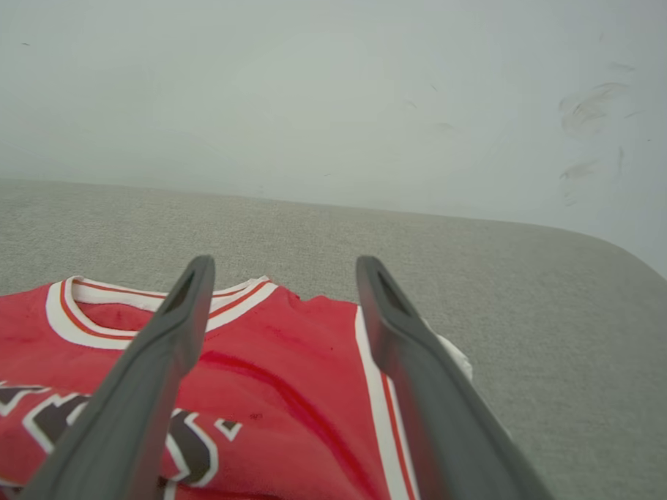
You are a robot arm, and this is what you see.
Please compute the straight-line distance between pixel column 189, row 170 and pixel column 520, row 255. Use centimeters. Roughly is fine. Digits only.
49
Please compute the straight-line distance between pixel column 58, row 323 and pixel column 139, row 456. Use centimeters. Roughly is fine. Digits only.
20
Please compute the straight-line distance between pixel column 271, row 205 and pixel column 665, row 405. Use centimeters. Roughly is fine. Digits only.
36
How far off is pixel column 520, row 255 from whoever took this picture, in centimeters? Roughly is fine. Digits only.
37
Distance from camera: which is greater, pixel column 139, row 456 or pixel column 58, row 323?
pixel column 58, row 323
